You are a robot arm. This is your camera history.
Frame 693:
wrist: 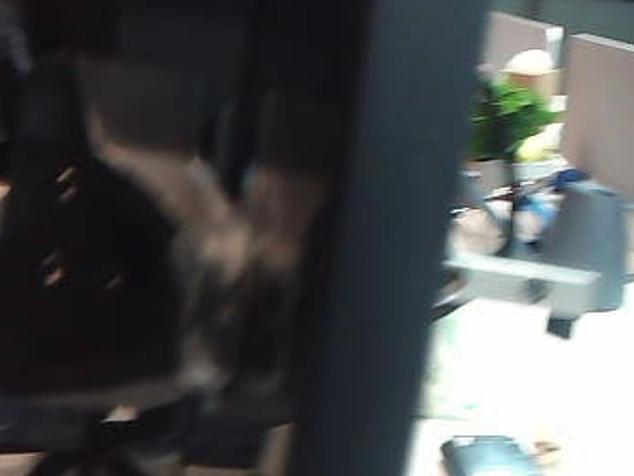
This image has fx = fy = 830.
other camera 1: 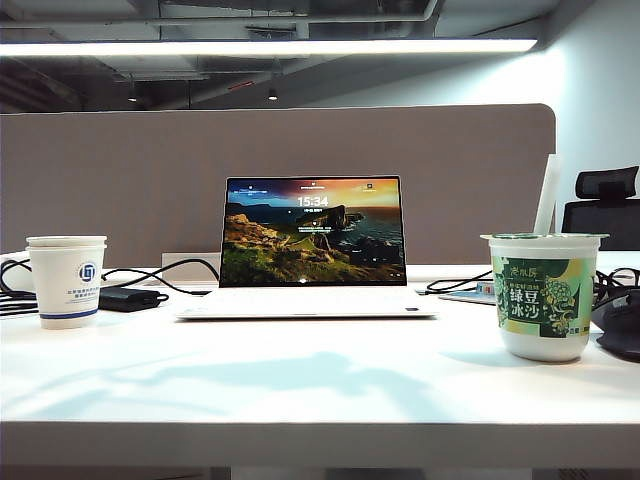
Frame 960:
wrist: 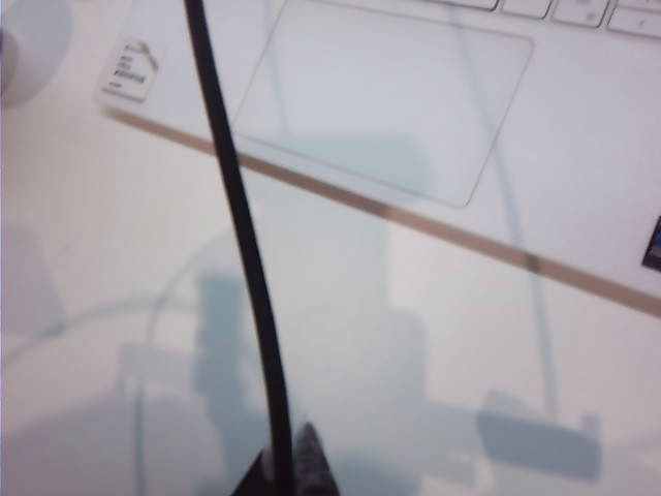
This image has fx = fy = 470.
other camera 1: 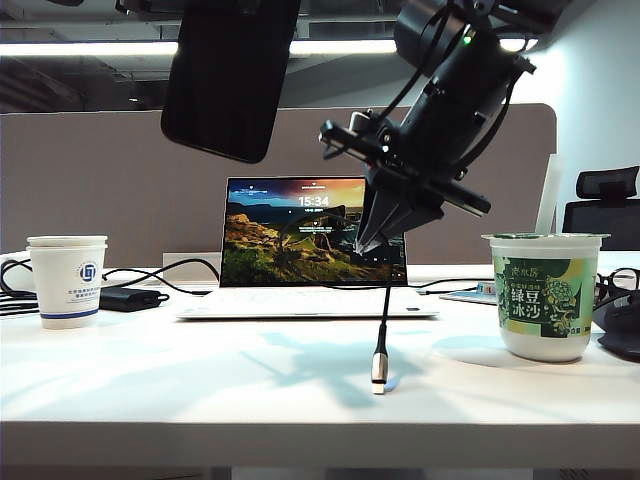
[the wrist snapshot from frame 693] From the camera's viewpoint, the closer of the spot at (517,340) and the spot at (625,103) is the spot at (517,340).
